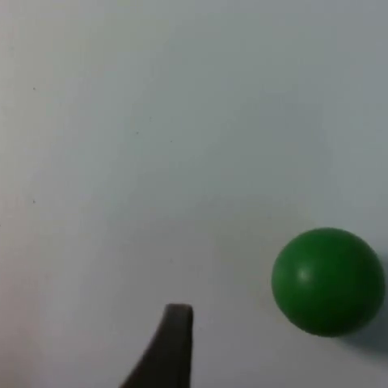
The distance between the lens and point column 279, row 48 is 25.7 centimeters.
Between the white worktop located at column 125, row 145 and the green ball located at column 328, row 281, the object deeper in the scene is the white worktop.
Relative to the camera, point column 156, row 247 is deeper than point column 379, row 279 by 4.6 centimeters.
The distance from the camera to point column 216, row 375 is 21.3 centimeters.
